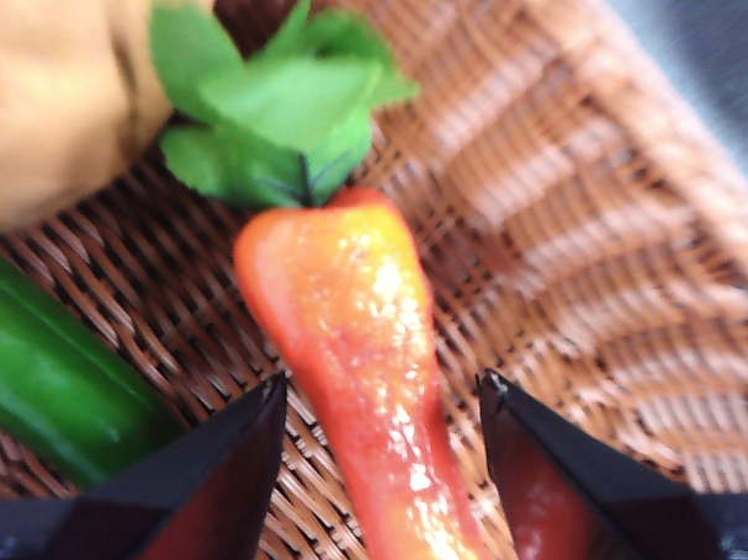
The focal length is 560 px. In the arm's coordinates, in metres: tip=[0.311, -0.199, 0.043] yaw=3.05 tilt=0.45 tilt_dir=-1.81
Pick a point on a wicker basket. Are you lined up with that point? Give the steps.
Wicker basket: pixel (593, 238)
Where the gripper would land: (384, 389)
Error right in the picture ≈ 0.051 m
Error up in the picture ≈ 0.036 m
Picture right, in the arm's axes = (cos(yaw), sin(yaw)) = (cos(3.05), sin(3.05)) = (-0.996, 0.091)
Picture up, in the arm's axes = (-sin(yaw), cos(yaw)) = (-0.091, -0.996)
Move = error right * picture right + error up * picture up = 0.051 * (-0.996, 0.091) + 0.036 * (-0.091, -0.996) = (-0.054, -0.031) m
Goal = tip + move = (0.311, -0.199) + (-0.054, -0.031) = (0.257, -0.230) m
Distance to move = sqrt((-0.054)^2 + (-0.031)^2) = 0.062 m
Lined up (within 0.02 m)? 0.062 >= 0.02, so no
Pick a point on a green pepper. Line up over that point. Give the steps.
Green pepper: pixel (59, 389)
Where the gripper would land: (384, 389)
Error right in the picture ≈ -0.070 m
Error up in the picture ≈ 0.002 m
Picture right, in the arm's axes = (cos(yaw), sin(yaw)) = (cos(3.05), sin(3.05)) = (-0.996, 0.091)
Picture up, in the arm's axes = (-sin(yaw), cos(yaw)) = (-0.091, -0.996)
Move = error right * picture right + error up * picture up = -0.070 * (-0.996, 0.091) + 0.002 * (-0.091, -0.996) = (0.070, -0.008) m
Goal = tip + move = (0.311, -0.199) + (0.070, -0.008) = (0.381, -0.207) m
Distance to move = sqrt(0.070^2 + (-0.008)^2) = 0.070 m
Lined up to begin with (within 0.02 m)? 0.070 >= 0.02, so no
